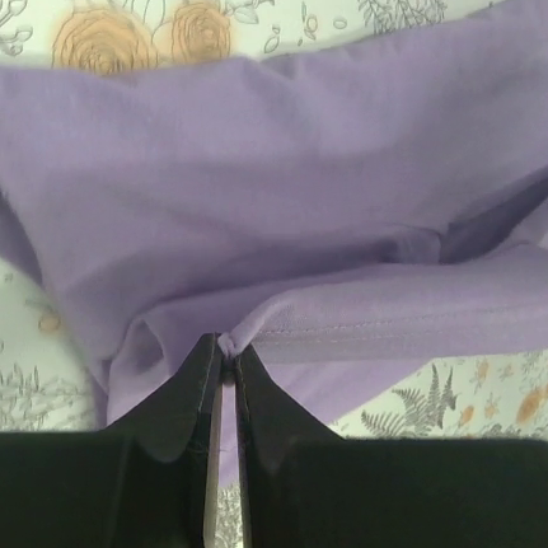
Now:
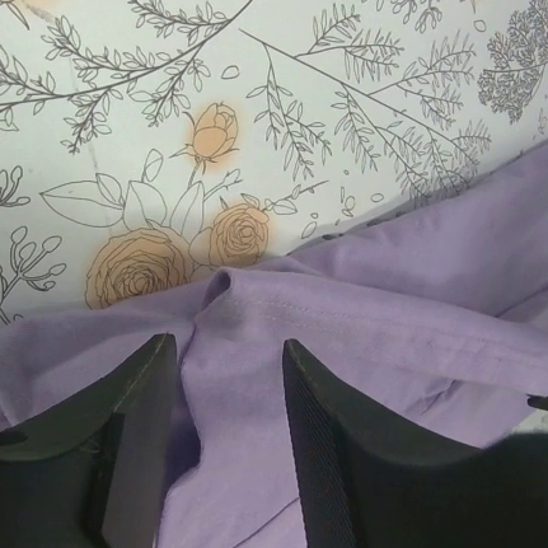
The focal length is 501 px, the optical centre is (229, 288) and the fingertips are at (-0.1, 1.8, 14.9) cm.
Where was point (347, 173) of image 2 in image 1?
out of view
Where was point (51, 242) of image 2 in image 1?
[17, 4]
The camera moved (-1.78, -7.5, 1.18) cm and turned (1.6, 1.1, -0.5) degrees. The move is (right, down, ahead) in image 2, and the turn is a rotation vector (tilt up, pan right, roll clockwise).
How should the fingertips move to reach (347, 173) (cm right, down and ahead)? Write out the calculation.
In image 1: out of view, so can't triangulate
Estimated depth ≈ 20.6 cm
Right of the camera = (x - centre x) × depth / focal length = (347 - 229) × 20.6 / 501 = 4.9 cm
Down from the camera = (y - centre y) × depth / focal length = (173 - 288) × 20.6 / 501 = -4.7 cm
From the fingertips = (right, down, depth) - fingertips = (4.9, -4.7, 20.6) - (-0.1, 1.8, 14.9) = (5.0, -6.5, 5.7) cm
Would the fingertips close on that exact spot? no
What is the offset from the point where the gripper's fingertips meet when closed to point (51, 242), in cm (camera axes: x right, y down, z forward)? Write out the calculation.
In image 1: (17, 4)
Lens distortion: small
With the camera's turn undone = (17, 4) rotated by (-1.6, -1.1, 0.5) degrees = (11, 18)
Disparity in y = 18 - 242 = -224 px
Pixels from centre = 18 - 288 = -270 px
Depth = (focal length × move down - pixels from centre × move ahead) / disparity = (501 × (-7.5) - (-270) × 1.18) / (-224) = (-3757.5 - (-318.6)) / (-224) = -3438.9 / (-224) = 15.4 cm
Right of the camera = (x - centre x) × depth / focal length = (51 - 229) × 15.4 / 501 = -5.5 cm
Down from the camera = (y - centre y) × depth / focal length = (242 - 288) × 15.4 / 501 = -1.4 cm
From the fingertips = (right, down, depth) - fingertips = (-5.5, -1.4, 15.4) - (-0.1, 1.8, 14.9) = (-5.4, -3.2, 0.5) cm
Would the fingertips close on that exact spot? no
